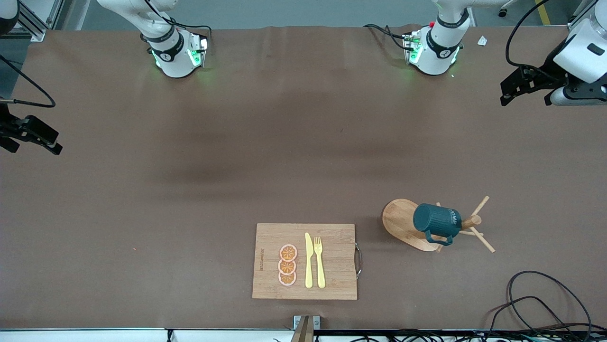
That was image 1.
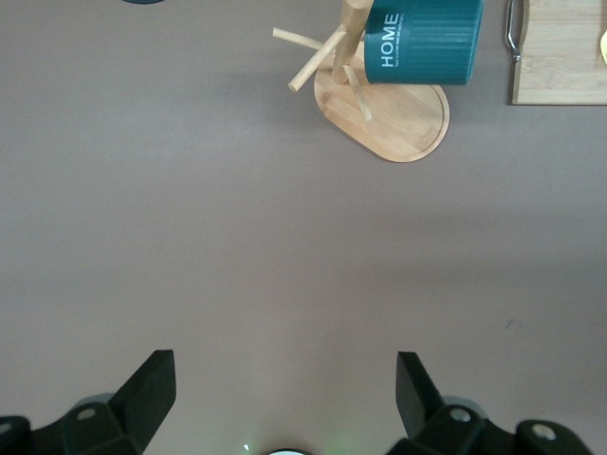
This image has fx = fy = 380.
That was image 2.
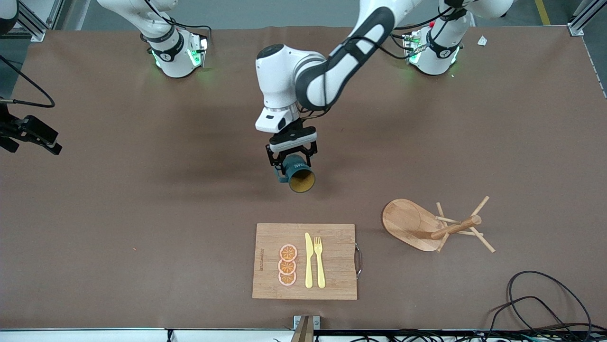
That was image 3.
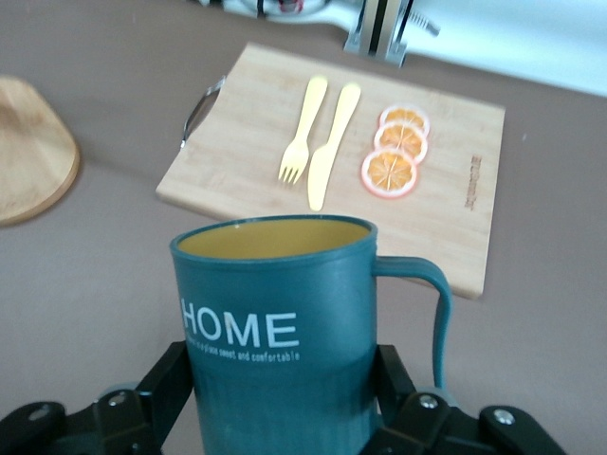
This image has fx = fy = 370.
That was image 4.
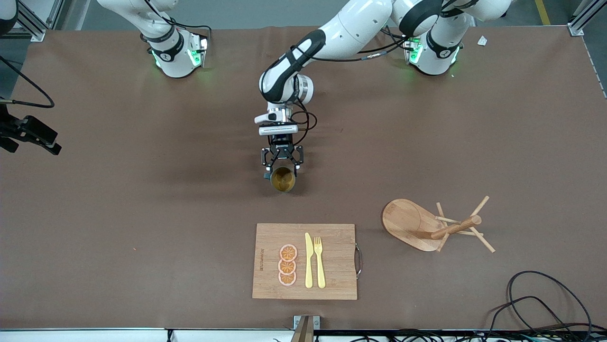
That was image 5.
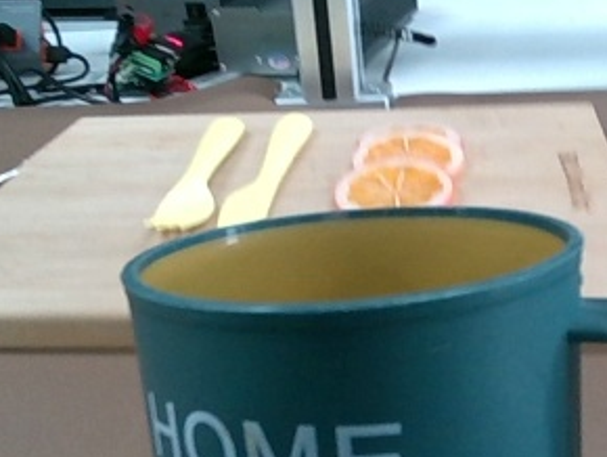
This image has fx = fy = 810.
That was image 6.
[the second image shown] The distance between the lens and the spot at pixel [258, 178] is 61.1cm.
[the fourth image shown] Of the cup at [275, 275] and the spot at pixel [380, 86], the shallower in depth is the cup at [275, 275].
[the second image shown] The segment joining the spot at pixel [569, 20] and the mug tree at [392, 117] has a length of 28.2cm.
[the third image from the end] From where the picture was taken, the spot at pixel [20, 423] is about 9.8cm away.
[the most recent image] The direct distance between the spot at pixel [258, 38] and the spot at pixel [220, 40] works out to 3.6cm.
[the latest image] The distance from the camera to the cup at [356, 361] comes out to 10.8cm.
